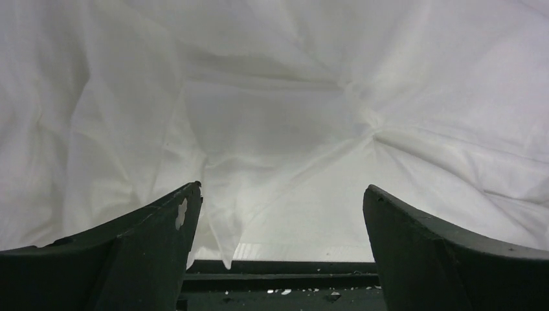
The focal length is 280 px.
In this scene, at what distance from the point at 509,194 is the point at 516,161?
0.149 feet

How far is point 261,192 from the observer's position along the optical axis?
217 millimetres

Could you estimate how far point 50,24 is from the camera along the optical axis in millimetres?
132

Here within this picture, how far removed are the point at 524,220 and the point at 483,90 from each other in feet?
0.74

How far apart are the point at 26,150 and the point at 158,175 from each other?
71 mm

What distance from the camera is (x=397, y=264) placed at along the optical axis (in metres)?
0.10

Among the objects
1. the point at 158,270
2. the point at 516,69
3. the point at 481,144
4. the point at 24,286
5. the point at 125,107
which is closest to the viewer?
the point at 24,286

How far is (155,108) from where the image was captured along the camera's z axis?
16.5cm

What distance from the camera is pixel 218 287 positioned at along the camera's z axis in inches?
10.23

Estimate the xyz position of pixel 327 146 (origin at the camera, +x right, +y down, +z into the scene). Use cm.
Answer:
(3.7, -0.7, 21.2)

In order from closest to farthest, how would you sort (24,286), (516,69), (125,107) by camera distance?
(24,286) → (125,107) → (516,69)

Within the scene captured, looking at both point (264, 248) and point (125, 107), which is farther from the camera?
point (264, 248)

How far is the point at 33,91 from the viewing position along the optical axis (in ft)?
0.47

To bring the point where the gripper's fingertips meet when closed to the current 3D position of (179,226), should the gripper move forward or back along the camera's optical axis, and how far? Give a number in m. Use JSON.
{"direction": "back", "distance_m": 0.030}

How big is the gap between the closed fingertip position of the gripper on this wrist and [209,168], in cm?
6.7

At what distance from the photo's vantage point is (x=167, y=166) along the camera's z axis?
0.18m

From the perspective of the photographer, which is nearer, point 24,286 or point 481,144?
point 24,286

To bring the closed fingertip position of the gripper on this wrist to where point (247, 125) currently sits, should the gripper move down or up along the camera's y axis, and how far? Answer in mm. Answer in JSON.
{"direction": "up", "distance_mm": 39}

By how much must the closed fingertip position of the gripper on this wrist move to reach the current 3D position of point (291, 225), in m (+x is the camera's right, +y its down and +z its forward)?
(0.011, 0.041, 0.094)

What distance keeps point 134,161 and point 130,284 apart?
0.370 ft

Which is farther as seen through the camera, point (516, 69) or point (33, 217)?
point (516, 69)

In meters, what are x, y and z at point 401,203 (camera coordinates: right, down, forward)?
(0.049, 0.019, 0.112)

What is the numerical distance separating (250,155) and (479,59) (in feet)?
0.61

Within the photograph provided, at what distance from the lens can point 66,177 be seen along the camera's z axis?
0.563ft

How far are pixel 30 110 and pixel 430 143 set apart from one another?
0.910 ft

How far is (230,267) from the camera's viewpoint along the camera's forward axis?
25.1 cm

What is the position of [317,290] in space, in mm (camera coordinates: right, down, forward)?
(42, 147, 303)
